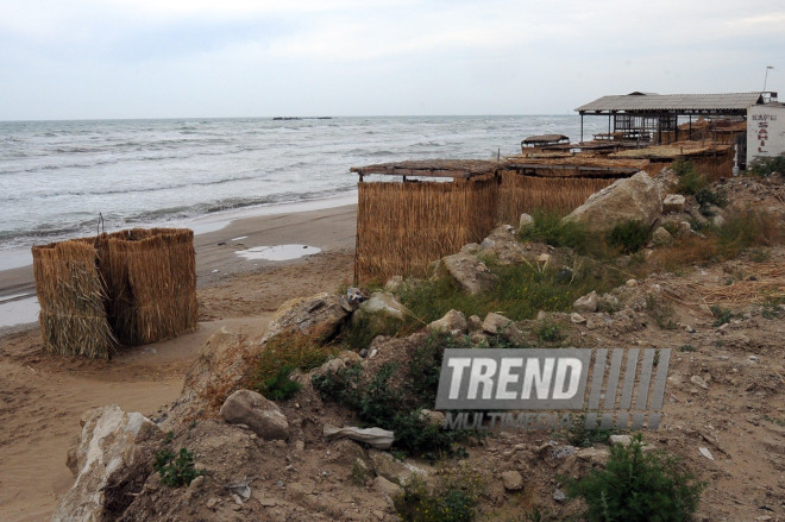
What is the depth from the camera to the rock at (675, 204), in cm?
1003.9
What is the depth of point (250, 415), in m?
4.074
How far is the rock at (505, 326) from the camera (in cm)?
584.4
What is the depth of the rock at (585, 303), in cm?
680.1
